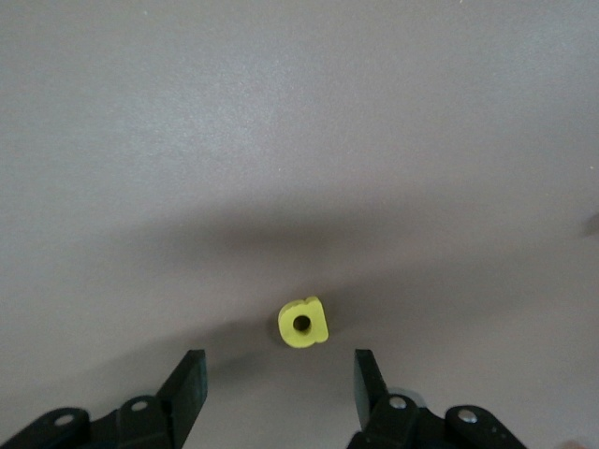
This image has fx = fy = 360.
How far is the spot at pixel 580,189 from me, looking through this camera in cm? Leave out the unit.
21.5
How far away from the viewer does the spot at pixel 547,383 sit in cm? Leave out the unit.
22.9
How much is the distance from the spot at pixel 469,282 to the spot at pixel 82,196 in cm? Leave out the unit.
21.4
